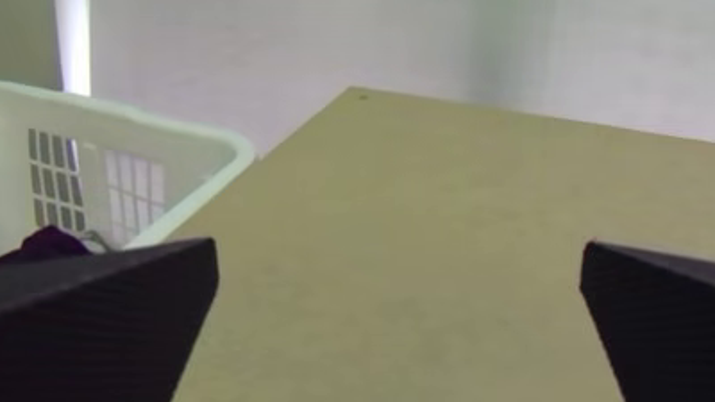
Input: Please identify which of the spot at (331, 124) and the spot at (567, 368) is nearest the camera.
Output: the spot at (567, 368)
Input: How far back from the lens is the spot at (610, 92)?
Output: 0.576 m
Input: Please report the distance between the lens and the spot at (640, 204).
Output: 0.406 m
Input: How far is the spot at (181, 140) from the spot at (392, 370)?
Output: 0.332 m
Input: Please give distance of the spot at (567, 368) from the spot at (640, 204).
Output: 0.186 m
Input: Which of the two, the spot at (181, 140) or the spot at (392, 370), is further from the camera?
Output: the spot at (181, 140)
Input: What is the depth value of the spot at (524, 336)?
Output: 0.292 m
